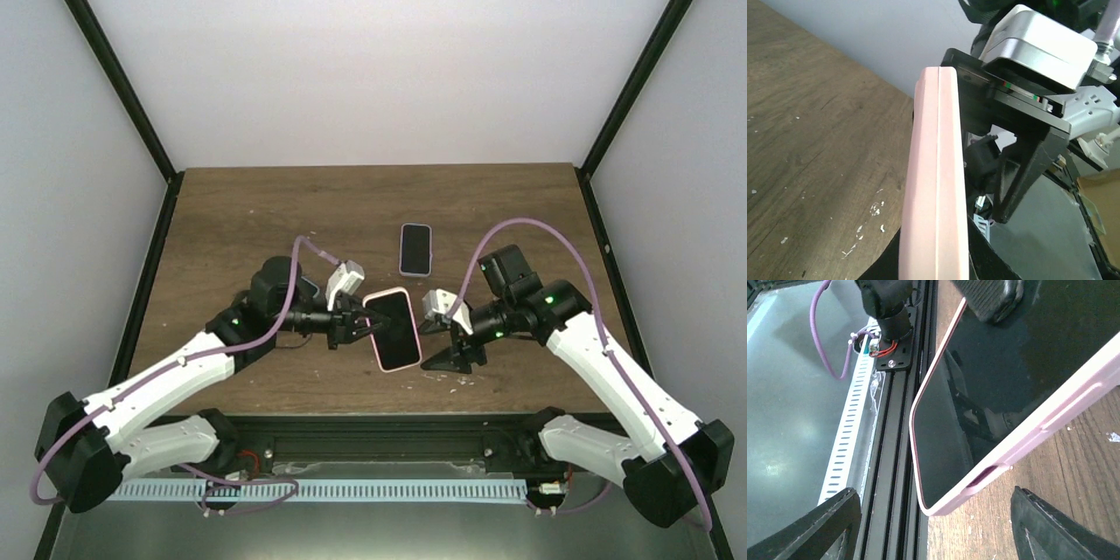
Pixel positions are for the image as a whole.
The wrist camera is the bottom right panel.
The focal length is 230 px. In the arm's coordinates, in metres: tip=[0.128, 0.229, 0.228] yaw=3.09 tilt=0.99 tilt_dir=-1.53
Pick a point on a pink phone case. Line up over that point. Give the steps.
Pink phone case: pixel (1021, 449)
Spot straight below the gripper: (939, 506)
Error right in the picture ≈ 0.031 m
Error up in the picture ≈ 0.010 m
Picture right, in the arm's axes = (cos(yaw), sin(yaw)) = (cos(3.09), sin(3.09)) = (-0.999, 0.052)
Picture up, in the arm's axes = (-sin(yaw), cos(yaw)) = (-0.052, -0.999)
Move = error right × picture right + error up × picture up = 0.031 × (-0.999, 0.052) + 0.010 × (-0.052, -0.999) = (-0.031, -0.008) m
Target = tip + move = (0.128, 0.229) + (-0.031, -0.008) = (0.097, 0.221) m
Distance to move = √((-0.031)² + (-0.008)²) = 0.032 m
Already lined up (within 0.02 m)? 0.032 ≥ 0.02, so no
